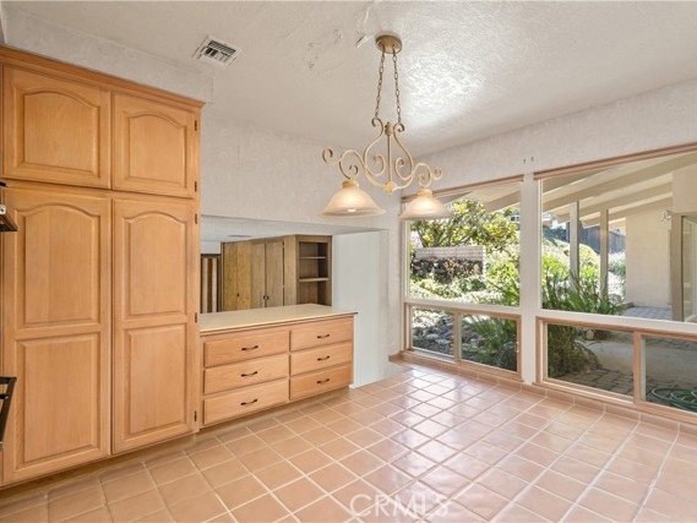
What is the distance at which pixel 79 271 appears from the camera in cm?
228

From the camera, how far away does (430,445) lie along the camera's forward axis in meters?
2.69

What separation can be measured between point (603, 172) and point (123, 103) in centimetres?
383

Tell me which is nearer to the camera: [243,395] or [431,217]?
[431,217]

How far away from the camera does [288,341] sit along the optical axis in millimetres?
3355

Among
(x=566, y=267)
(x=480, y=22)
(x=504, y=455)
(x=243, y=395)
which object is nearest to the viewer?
(x=480, y=22)

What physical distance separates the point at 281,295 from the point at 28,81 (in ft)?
12.4

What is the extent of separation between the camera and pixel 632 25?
208 centimetres

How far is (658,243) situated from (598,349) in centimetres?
106

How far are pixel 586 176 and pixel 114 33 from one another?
12.5ft

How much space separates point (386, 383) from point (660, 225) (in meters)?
2.90

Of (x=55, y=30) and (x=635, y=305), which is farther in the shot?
(x=635, y=305)

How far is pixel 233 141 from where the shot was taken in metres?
3.48

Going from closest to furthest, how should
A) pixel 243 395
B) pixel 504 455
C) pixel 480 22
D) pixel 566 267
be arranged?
pixel 480 22, pixel 504 455, pixel 243 395, pixel 566 267

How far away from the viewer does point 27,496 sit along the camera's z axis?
220 centimetres

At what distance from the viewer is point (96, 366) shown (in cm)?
234

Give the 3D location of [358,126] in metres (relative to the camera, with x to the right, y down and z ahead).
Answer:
(0.10, -1.32, 3.69)

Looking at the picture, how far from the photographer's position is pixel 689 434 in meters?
2.75

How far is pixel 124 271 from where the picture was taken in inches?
95.5

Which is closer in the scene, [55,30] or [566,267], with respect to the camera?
[55,30]

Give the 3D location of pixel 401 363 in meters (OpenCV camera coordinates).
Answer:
(0.68, 1.31, 4.80)

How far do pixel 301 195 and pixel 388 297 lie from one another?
181cm

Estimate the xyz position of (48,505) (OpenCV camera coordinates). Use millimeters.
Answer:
(-1653, 1346, 2139)
